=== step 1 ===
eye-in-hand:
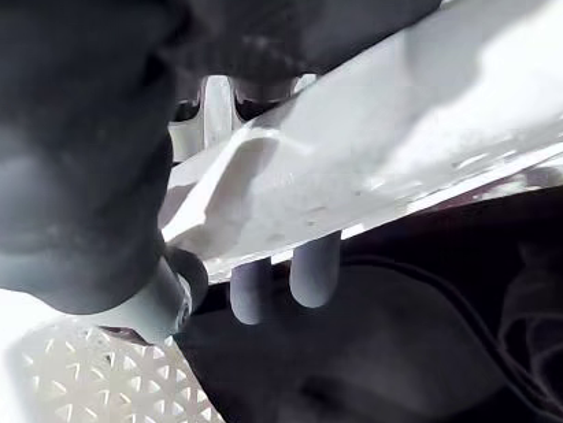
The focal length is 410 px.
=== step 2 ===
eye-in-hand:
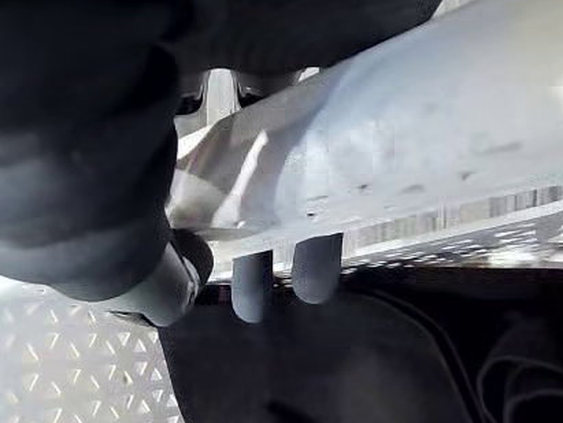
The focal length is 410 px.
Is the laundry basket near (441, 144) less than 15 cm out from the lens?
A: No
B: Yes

B

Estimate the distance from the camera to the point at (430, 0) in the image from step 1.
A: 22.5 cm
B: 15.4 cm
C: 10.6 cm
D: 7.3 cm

D

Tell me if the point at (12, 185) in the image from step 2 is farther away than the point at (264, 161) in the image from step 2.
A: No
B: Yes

A

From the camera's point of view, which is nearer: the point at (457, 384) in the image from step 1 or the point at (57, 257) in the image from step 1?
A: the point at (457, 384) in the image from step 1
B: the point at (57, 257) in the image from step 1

B

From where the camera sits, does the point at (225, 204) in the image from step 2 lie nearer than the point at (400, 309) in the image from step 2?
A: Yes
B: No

A

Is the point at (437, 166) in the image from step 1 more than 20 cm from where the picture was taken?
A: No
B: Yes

A

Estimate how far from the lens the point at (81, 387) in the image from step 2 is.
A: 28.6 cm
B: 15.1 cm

B

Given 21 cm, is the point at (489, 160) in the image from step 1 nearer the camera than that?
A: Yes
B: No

A

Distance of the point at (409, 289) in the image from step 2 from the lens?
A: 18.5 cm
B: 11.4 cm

A

